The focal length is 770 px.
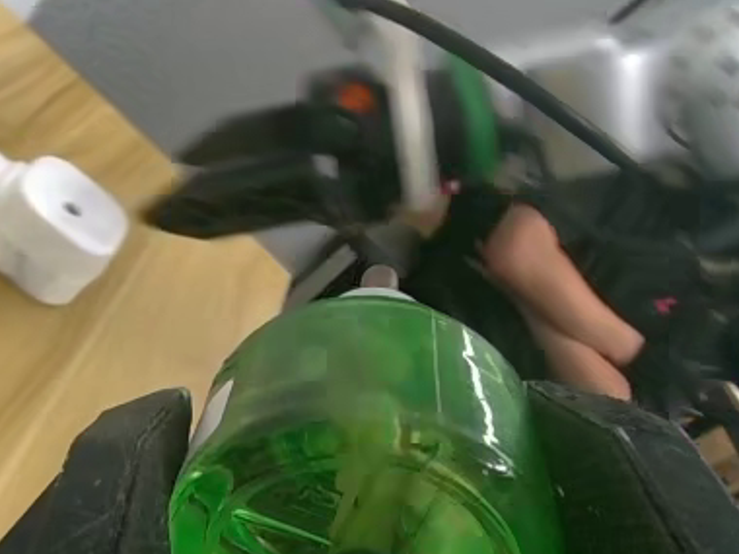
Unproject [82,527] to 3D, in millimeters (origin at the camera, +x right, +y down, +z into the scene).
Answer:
(-25, 22, 63)

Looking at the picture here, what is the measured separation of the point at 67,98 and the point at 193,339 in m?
0.188

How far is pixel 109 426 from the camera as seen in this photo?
0.084 metres

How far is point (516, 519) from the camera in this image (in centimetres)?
7.9

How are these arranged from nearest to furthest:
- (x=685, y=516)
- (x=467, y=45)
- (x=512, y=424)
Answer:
(x=685, y=516) → (x=512, y=424) → (x=467, y=45)

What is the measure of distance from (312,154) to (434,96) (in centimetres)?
4.8

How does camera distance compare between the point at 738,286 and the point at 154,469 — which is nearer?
the point at 154,469

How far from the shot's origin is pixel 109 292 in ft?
1.268

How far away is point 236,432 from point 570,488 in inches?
1.44

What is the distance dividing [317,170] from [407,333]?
19.8cm

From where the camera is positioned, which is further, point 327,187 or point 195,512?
point 327,187

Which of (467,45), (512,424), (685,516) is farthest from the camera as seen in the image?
(467,45)

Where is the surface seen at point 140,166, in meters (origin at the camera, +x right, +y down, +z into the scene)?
(-0.148, -0.072, 0.496)

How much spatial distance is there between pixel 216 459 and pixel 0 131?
1.256ft

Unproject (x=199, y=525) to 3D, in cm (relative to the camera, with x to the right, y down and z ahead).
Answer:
(-1.9, 2.8, 8.3)

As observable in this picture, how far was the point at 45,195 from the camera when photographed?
1.106ft

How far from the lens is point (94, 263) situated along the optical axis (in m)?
0.343

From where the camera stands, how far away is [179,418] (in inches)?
3.58

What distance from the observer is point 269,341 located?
0.322ft

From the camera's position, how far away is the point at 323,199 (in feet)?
0.945

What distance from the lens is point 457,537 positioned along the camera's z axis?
8.0 cm

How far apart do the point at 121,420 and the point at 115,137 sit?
1.467 feet

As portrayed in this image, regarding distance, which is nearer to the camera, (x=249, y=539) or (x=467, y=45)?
(x=249, y=539)
